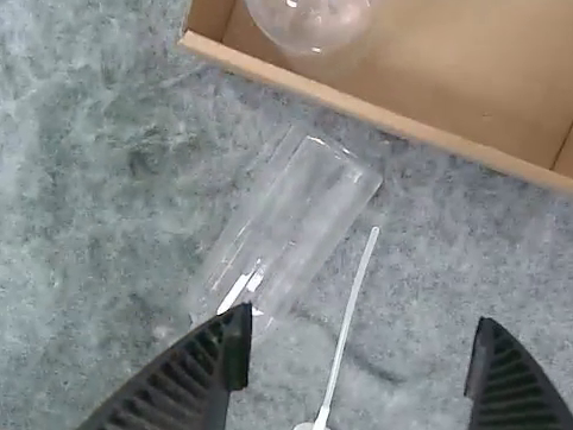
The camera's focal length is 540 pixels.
viewer distance to the spot at pixel (146, 175) ... 25 cm.
the bare bottle at (284, 228) distance from viewpoint ... 24 cm.
spatial distance the bare bottle at (284, 228) to the spot at pixel (543, 109) ... 12 cm.
distance camera to the spot at pixel (367, 342) ... 25 cm.
